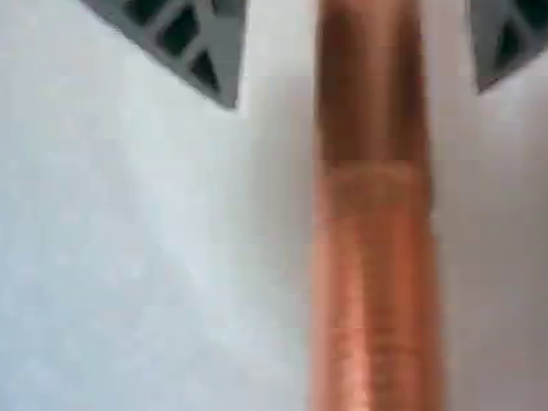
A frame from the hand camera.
distance camera to the spot at pixel [116, 219] = 15.1 centimetres
distance camera to the spot at pixel [21, 192] = 14.7 centimetres
distance camera to the spot at pixel [157, 216] = 15.0 centimetres
